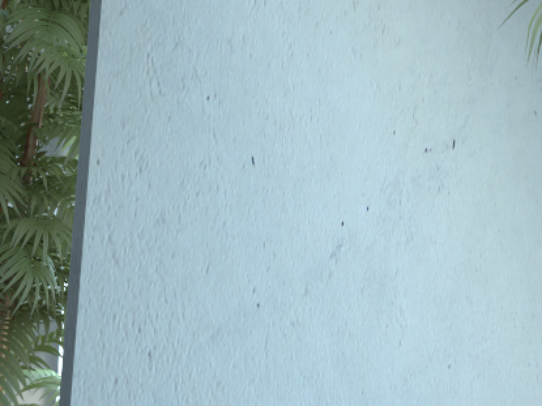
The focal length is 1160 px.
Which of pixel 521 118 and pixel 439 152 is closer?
pixel 439 152

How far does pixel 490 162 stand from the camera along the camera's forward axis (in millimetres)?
2151

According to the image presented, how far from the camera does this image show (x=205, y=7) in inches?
68.6

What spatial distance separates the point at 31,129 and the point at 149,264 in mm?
263

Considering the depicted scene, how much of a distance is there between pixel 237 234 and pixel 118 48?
344 mm

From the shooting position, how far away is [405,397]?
6.62 ft

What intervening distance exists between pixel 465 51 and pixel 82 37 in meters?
0.79

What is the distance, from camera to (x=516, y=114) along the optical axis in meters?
2.20

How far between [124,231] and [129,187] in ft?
0.21

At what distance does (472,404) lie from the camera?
2.12 metres

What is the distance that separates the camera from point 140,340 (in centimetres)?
168

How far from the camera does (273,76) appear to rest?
1828 mm

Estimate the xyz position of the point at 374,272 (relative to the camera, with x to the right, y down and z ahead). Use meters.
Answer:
(0.17, 0.12, 1.97)

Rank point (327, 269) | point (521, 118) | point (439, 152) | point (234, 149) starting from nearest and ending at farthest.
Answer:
point (234, 149) < point (327, 269) < point (439, 152) < point (521, 118)

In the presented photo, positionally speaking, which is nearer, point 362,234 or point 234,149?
point 234,149

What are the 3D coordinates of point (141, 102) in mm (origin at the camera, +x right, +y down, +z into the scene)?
(-187, -146, 1674)

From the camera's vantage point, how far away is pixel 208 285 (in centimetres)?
175

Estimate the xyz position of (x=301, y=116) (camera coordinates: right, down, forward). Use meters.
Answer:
(0.05, -0.14, 1.86)

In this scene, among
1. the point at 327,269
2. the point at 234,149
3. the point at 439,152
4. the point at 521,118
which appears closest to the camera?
the point at 234,149

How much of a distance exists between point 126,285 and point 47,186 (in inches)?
7.3

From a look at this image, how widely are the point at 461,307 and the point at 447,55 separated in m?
0.46

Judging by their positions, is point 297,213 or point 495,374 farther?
point 495,374

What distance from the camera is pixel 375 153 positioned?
6.46ft
